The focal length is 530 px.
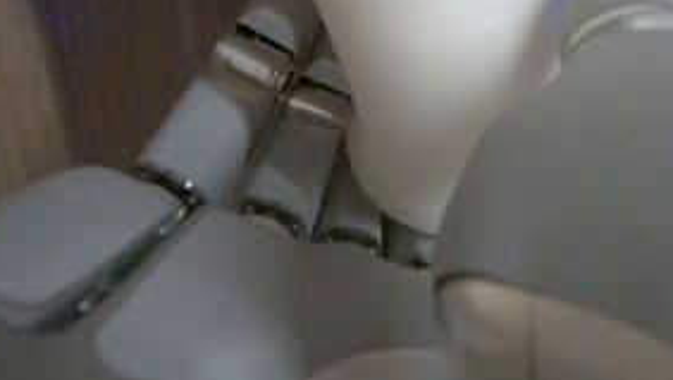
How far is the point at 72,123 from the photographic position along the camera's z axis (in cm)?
15.6

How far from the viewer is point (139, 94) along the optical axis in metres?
0.177

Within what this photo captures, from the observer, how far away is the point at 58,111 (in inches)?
5.91

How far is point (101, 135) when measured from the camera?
166mm

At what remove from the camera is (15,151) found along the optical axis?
0.465 ft
